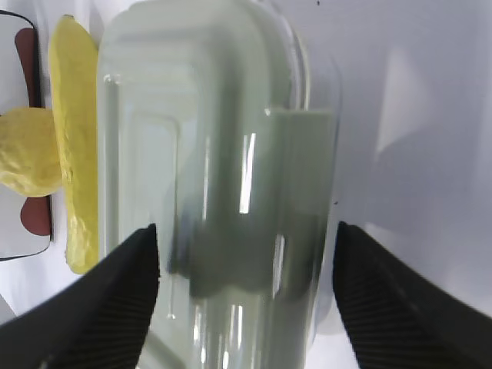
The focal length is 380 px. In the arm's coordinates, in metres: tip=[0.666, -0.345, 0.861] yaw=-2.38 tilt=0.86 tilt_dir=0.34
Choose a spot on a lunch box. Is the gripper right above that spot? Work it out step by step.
Lunch box: pixel (216, 154)
Spot straight below the gripper: (244, 249)
Gap right in the image ~ 0.003 m
Gap up in the image ~ 0.032 m
Image right, in the arm's axes = (cos(yaw), sin(yaw)) = (cos(-2.38), sin(-2.38)) = (-0.724, -0.690)
Image up, in the arm's axes = (-sin(yaw), cos(yaw)) = (0.690, -0.724)
Move = gap right * image right + gap up * image up = 0.003 * (-0.724, -0.690) + 0.032 * (0.690, -0.724) = (0.020, -0.025) m
Goal = tip + move = (0.666, -0.345) + (0.020, -0.025) = (0.686, -0.370) m
Distance to move = sqrt(0.020**2 + (-0.025)**2) = 0.032 m
Lined up (within 0.02 m)? 0.032 >= 0.02, so no
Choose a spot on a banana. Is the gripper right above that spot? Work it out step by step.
Banana: pixel (73, 154)
Spot straight below the gripper: (244, 249)
Gap right in the image ~ -0.175 m
Gap up in the image ~ 0.023 m
Image right, in the arm's axes = (cos(yaw), sin(yaw)) = (cos(-2.38), sin(-2.38)) = (-0.724, -0.690)
Image up, in the arm's axes = (-sin(yaw), cos(yaw)) = (0.690, -0.724)
Move = gap right * image right + gap up * image up = -0.175 * (-0.724, -0.690) + 0.023 * (0.690, -0.724) = (0.143, 0.104) m
Goal = tip + move = (0.666, -0.345) + (0.143, 0.104) = (0.809, -0.241) m
Distance to move = sqrt(0.143**2 + 0.104**2) = 0.177 m
Lined up (within 0.02 m)? 0.177 >= 0.02, so no
